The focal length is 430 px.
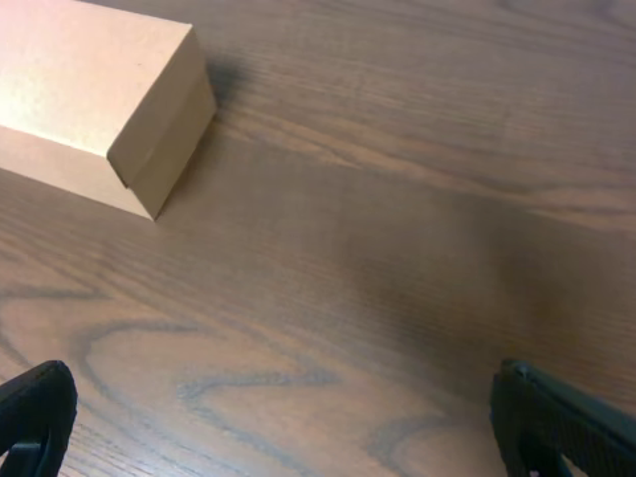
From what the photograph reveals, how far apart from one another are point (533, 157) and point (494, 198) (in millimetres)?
57

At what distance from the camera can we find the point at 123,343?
0.320 meters

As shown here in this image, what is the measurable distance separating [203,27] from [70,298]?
322 mm

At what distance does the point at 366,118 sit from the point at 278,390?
25.6cm

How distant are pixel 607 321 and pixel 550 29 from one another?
0.991 feet

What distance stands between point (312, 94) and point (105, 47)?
0.193 metres

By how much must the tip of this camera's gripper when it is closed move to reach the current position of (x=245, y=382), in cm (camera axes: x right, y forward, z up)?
(-4.4, 21.7, -7.1)

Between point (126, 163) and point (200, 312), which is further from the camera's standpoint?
point (200, 312)

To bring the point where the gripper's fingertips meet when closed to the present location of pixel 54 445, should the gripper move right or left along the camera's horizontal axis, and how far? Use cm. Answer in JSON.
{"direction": "left", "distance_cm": 4.5}

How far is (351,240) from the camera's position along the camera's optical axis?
0.359 metres

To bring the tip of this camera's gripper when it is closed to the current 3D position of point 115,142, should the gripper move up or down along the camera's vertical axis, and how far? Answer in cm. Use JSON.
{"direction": "up", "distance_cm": 9.9}

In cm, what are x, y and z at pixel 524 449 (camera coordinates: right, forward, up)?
(4.0, 8.7, -4.1)

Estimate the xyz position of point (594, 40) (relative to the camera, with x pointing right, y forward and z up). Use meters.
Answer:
(0.274, 0.451, 0.198)

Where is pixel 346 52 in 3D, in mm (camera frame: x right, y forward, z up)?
(28, 448, 193)

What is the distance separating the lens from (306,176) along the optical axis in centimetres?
38.5

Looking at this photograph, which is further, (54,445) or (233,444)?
(233,444)

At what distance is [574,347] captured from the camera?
0.325 metres

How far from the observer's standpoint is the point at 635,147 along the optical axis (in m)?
0.398

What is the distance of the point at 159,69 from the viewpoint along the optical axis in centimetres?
29.8

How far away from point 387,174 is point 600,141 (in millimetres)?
191

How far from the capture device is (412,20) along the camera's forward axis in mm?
467

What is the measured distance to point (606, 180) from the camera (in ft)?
1.260

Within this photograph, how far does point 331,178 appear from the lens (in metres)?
0.384

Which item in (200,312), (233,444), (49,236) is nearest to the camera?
(233,444)

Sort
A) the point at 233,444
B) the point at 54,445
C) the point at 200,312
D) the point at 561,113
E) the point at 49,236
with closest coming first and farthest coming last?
the point at 54,445, the point at 233,444, the point at 200,312, the point at 49,236, the point at 561,113

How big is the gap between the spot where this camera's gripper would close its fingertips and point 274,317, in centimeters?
24.0
